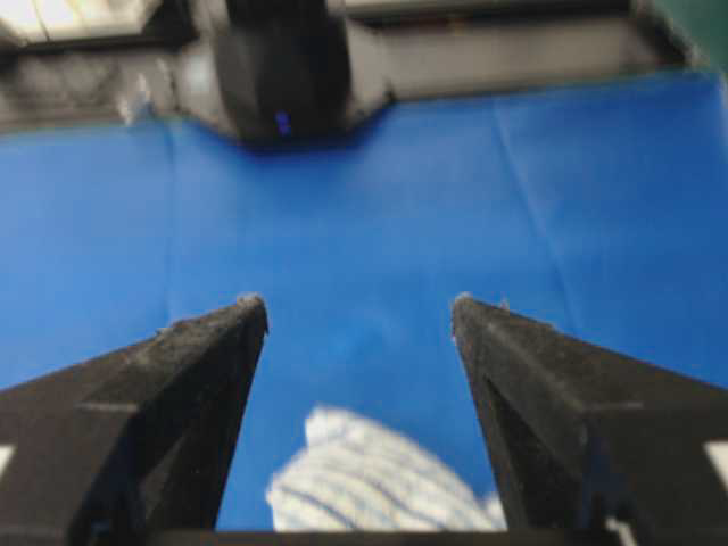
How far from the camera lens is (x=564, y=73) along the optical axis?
0.709 meters

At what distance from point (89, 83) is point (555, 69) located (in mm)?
459

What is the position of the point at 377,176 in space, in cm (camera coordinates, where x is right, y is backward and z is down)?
(1.4, -61.1, -8.9)

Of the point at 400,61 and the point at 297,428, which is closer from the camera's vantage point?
the point at 297,428

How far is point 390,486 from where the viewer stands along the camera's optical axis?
15.04 inches

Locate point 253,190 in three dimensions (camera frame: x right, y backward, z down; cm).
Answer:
(-8.7, -60.4, -7.7)

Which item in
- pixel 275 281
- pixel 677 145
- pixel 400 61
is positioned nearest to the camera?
pixel 275 281

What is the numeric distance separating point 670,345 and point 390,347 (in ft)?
0.606

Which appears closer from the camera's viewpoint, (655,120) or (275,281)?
(275,281)

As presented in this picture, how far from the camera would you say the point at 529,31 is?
77.9cm

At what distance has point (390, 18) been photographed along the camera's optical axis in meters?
0.793

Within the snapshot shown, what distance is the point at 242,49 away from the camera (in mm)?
612

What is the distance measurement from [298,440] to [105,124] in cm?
38.6

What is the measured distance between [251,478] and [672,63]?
57.6cm

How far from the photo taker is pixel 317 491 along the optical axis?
1.208 ft

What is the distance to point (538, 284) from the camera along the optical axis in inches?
20.76

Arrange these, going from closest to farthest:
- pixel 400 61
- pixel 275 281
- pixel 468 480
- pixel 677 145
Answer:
pixel 468 480
pixel 275 281
pixel 677 145
pixel 400 61

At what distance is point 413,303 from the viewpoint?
0.518 metres

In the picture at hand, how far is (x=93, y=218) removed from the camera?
58.9cm

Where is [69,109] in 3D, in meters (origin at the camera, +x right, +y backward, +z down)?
(-0.276, -0.703, -0.167)

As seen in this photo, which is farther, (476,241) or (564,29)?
(564,29)

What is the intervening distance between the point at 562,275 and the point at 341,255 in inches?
6.34

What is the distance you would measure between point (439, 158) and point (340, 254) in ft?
0.453
